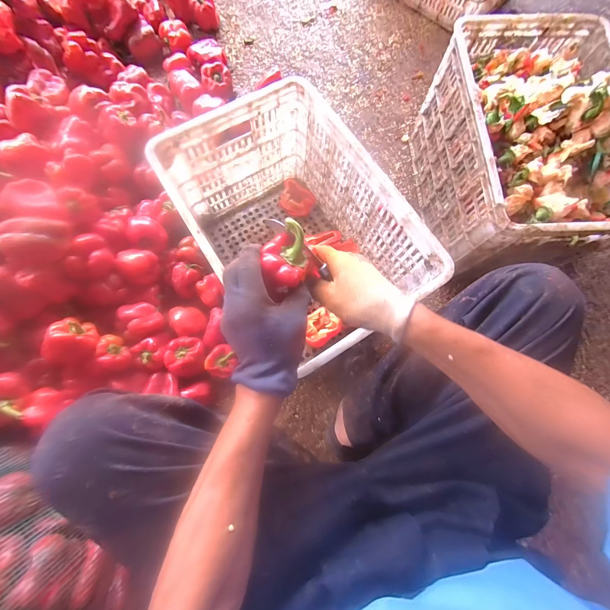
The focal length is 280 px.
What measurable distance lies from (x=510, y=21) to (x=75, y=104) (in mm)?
1002

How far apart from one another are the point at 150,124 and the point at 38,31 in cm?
41.9

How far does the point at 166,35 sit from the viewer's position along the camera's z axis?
34.11 inches

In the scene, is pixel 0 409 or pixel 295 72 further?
pixel 295 72

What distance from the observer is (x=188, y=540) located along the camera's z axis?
0.27m

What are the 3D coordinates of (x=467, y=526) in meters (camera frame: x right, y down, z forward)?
(0.189, 0.259, 0.327)

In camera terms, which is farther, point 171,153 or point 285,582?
point 171,153

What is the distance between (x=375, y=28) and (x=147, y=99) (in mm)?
772

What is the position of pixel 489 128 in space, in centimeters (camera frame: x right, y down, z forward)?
(35.7, -34.2, 54.5)

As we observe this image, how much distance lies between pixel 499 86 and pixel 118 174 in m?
0.88

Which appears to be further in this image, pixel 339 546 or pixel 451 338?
pixel 339 546

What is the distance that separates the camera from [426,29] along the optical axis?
926mm

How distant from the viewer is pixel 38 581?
458mm

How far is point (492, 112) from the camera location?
1.774 ft

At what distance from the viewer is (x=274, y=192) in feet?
2.62

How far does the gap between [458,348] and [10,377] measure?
763 mm

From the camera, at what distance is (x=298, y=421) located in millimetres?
694

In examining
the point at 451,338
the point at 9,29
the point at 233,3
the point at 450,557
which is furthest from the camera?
the point at 233,3

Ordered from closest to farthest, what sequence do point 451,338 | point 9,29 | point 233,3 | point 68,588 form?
point 451,338
point 68,588
point 9,29
point 233,3

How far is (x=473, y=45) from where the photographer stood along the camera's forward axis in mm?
633

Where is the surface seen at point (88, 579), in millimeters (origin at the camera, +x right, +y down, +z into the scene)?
(-389, 494, 504)

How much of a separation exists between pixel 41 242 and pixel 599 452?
83.9cm

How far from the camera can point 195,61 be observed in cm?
85.3
